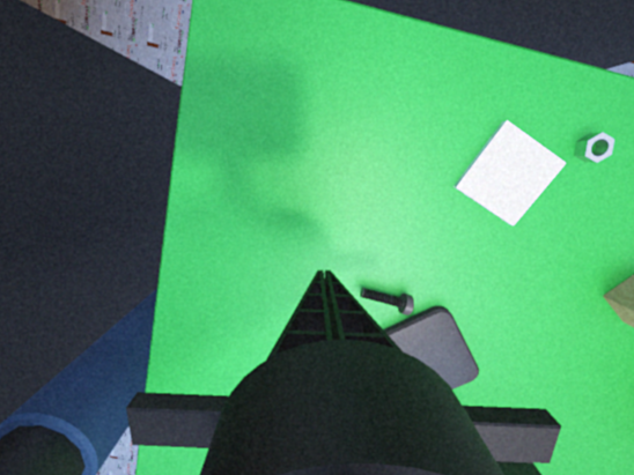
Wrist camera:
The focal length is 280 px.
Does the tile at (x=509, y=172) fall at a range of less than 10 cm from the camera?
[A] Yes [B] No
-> B
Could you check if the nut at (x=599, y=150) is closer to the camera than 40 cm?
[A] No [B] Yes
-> B
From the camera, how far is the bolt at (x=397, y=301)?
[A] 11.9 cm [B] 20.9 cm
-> B
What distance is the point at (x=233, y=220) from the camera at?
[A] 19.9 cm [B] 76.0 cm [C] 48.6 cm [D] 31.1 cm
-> A
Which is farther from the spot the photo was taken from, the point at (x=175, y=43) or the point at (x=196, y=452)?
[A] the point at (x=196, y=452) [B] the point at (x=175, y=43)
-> B
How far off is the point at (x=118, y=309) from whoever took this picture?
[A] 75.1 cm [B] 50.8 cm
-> A
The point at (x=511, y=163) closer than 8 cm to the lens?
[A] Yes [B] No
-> B
